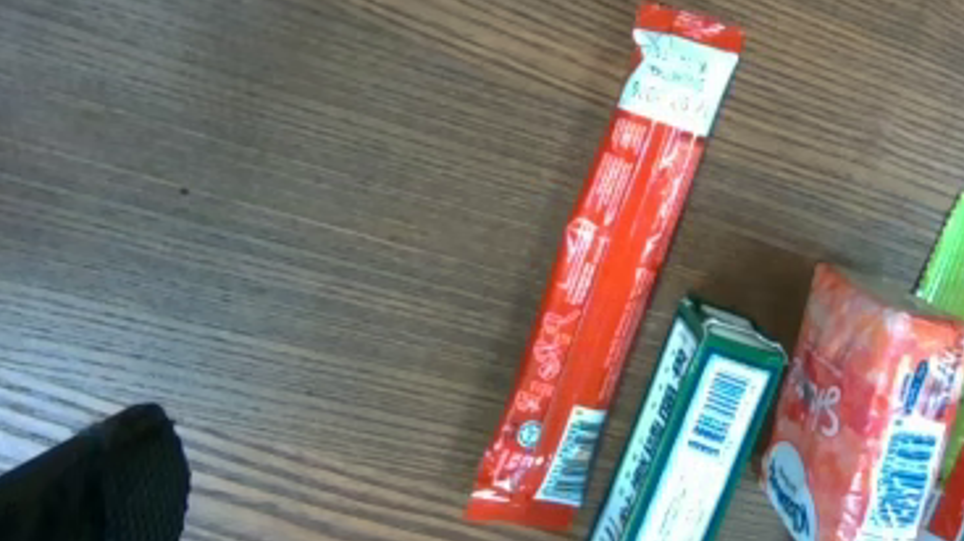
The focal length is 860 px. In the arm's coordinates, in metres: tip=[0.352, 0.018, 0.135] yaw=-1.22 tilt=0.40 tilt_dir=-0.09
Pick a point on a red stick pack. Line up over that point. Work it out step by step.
Red stick pack: pixel (618, 235)
Where the gripper would land: (514, 217)
Gap right in the picture: about 0.028 m
Gap up in the picture: about -0.004 m
Picture right, in the arm's axes = (cos(yaw), sin(yaw)) = (cos(-1.22), sin(-1.22)) = (0.344, -0.939)
Picture up, in the arm's axes = (-sin(yaw), cos(yaw)) = (0.939, 0.344)
Move = gap right * picture right + gap up * picture up = 0.028 * (0.344, -0.939) + (-0.004) * (0.939, 0.344) = (0.006, -0.028) m
New position = tip + move = (0.352, 0.018) + (0.006, -0.028) = (0.358, -0.010) m
Distance to move = sqrt(0.006^2 + (-0.028)^2) = 0.029 m
Lined up before the move (within 0.02 m)? 0.029 >= 0.02, so no
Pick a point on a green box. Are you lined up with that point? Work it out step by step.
Green box: pixel (710, 395)
Where the gripper would land: (514, 217)
Gap right in the picture: about 0.048 m
Gap up in the picture: about -0.043 m
Picture right, in the arm's axes = (cos(yaw), sin(yaw)) = (cos(-1.22), sin(-1.22)) = (0.344, -0.939)
Picture up, in the arm's axes = (-sin(yaw), cos(yaw)) = (0.939, 0.344)
Move = gap right * picture right + gap up * picture up = 0.048 * (0.344, -0.939) + (-0.043) * (0.939, 0.344) = (-0.024, -0.060) m
New position = tip + move = (0.352, 0.018) + (-0.024, -0.060) = (0.328, -0.042) m
Distance to move = sqrt((-0.024)^2 + (-0.060)^2) = 0.065 m
Lined up (within 0.02 m)? 0.065 >= 0.02, so no
